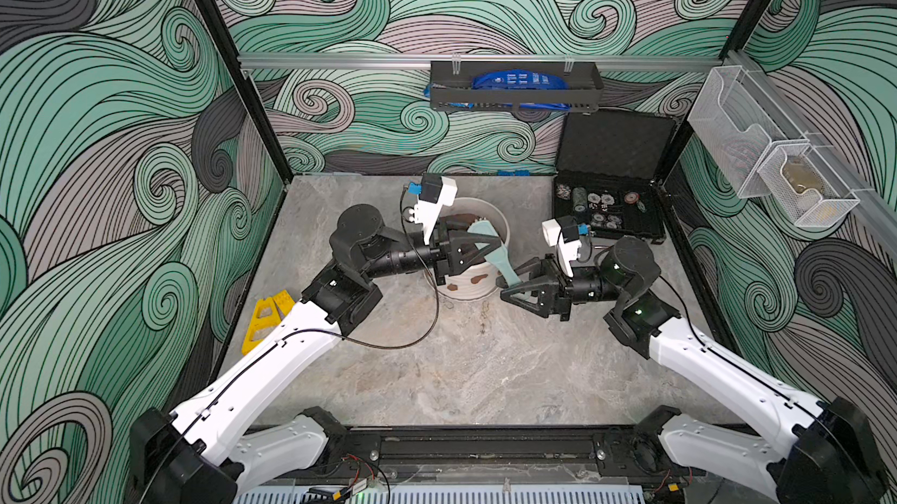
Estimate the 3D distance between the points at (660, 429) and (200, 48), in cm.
116.6
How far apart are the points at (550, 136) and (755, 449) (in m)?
0.860
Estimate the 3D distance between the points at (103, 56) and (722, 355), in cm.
100.1
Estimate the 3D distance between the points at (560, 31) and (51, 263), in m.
1.017
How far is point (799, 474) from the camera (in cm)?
40.6
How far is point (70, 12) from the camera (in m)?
0.576
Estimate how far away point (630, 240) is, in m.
0.568
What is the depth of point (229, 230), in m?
0.969
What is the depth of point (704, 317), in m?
0.941
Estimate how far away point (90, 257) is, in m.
0.604
